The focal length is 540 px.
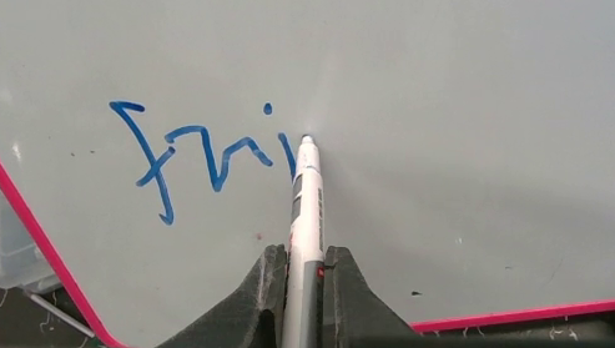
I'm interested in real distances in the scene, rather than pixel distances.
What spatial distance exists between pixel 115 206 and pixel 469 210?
0.147 m

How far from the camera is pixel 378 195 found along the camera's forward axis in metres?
0.218

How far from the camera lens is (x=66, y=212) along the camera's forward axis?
232 mm

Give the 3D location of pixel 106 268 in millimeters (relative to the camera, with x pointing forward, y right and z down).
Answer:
(247, -90, 43)

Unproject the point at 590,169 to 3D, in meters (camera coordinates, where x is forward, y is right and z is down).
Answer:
(0.204, 0.110, -0.002)

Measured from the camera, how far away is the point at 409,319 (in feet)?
0.827

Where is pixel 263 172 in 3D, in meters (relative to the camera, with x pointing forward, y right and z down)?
(0.217, -0.017, 0.000)

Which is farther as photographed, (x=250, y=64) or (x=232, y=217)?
(x=232, y=217)

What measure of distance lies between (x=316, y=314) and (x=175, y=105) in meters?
0.120

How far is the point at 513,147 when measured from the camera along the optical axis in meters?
0.202

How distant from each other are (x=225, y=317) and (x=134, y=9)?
0.131 meters

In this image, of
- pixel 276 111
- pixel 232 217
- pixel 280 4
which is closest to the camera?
pixel 280 4

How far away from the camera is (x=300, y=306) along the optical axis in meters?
0.108

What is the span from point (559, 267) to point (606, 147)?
0.059 m

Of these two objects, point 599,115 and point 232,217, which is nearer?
point 599,115

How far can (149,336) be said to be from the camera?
27.1cm

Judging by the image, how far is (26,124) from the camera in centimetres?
21.2

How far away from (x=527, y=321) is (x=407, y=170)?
115 mm

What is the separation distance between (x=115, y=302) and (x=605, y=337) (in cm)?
23.7

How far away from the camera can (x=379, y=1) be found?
0.179 m

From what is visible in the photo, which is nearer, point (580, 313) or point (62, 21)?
point (62, 21)

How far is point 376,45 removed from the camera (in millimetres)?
187

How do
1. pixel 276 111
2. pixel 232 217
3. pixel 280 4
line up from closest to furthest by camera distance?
1. pixel 280 4
2. pixel 276 111
3. pixel 232 217
